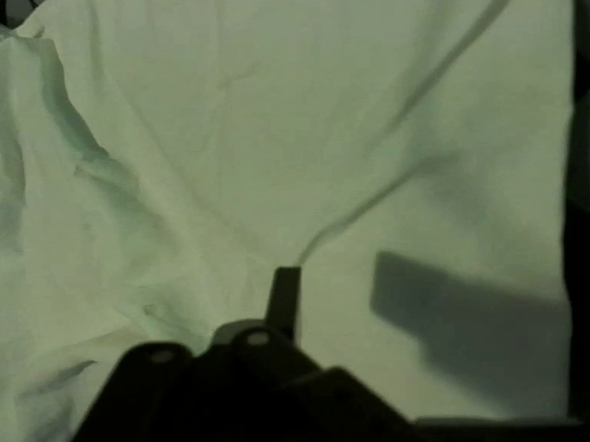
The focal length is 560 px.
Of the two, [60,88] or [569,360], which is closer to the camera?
[569,360]

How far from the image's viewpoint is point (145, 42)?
33.0 centimetres

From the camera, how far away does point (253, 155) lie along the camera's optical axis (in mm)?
241

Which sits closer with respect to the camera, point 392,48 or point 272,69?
point 392,48

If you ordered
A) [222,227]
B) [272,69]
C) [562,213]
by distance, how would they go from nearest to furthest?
1. [562,213]
2. [272,69]
3. [222,227]

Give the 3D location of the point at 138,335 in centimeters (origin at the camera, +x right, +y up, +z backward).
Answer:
(-10.4, -7.7, -37.9)

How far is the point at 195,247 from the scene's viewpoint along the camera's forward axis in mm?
321

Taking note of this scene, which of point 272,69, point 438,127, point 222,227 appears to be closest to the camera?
point 438,127

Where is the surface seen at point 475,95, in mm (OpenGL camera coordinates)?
(51, 36, -158)

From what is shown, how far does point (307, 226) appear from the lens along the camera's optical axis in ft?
0.70

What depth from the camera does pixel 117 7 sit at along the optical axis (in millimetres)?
358

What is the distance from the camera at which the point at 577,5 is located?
0.14 m

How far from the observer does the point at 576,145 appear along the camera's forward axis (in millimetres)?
142

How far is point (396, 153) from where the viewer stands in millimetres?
178

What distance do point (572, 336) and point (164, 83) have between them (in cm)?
24.7

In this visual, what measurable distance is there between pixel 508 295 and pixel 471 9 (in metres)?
0.08

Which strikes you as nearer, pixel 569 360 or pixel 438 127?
pixel 569 360

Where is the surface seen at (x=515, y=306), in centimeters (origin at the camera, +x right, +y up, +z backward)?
(6.2, -2.4, -15.4)

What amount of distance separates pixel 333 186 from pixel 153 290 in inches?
6.98

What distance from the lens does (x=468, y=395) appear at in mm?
167

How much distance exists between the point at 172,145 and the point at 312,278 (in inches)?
5.47

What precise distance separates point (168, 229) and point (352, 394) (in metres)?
0.27

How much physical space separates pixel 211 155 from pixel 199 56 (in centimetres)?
4.9
